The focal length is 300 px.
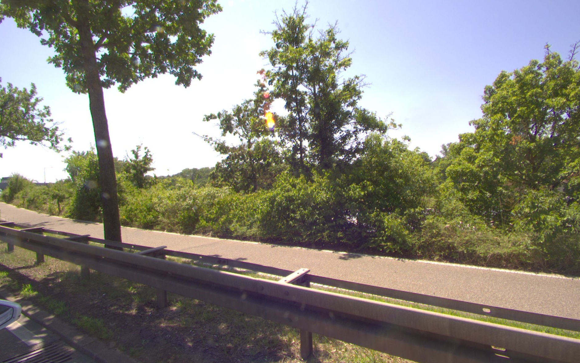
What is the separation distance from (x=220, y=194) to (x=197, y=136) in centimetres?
785

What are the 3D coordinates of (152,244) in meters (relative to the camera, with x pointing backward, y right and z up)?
(-7.45, -3.41, -1.50)

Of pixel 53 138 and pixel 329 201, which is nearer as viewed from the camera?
pixel 329 201

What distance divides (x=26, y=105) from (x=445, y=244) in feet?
48.3

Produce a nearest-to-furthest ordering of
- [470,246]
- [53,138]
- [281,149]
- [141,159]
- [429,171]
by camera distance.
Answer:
[470,246], [429,171], [281,149], [53,138], [141,159]

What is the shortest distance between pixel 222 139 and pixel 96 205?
6760 mm

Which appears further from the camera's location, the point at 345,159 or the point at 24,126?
the point at 24,126

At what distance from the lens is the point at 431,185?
623 centimetres

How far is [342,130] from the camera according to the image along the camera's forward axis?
32.2 feet

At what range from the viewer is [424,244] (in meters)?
5.60

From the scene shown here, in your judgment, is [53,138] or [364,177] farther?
[53,138]

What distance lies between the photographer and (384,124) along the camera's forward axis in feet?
27.8

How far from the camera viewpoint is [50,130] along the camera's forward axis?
1393 cm

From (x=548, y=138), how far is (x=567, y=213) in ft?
9.54

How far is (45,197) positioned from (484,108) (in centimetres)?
2337

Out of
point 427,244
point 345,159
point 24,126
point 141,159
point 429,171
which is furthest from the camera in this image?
point 141,159

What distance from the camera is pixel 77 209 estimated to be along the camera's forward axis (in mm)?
13321

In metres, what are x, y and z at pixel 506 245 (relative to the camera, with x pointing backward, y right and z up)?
(-4.81, 3.45, -0.98)

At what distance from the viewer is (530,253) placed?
4.53m

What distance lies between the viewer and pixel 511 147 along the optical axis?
6209 millimetres

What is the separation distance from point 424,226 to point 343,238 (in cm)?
171

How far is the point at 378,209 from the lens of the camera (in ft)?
20.5

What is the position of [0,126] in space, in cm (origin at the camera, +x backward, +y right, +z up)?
(-1160, -1114, 203)
